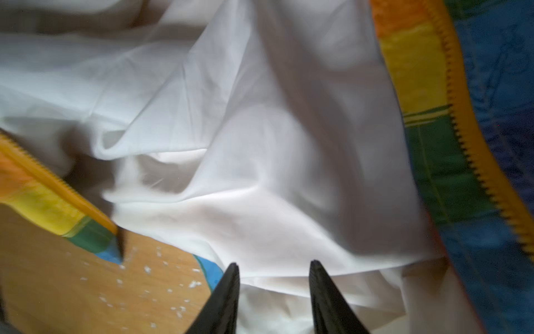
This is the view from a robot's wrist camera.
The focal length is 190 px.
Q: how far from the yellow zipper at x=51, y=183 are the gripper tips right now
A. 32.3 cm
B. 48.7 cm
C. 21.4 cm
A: C
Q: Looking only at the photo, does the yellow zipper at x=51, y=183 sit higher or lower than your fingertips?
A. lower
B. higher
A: B
